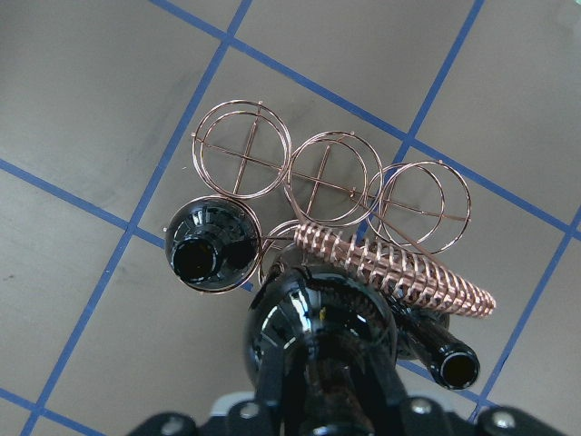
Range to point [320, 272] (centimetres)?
19.0 centimetres
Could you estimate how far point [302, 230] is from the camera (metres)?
0.183 metres
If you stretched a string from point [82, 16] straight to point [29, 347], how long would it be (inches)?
14.8 inches
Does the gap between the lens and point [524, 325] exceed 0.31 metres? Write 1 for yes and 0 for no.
1
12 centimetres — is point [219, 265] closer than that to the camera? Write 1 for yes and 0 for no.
0
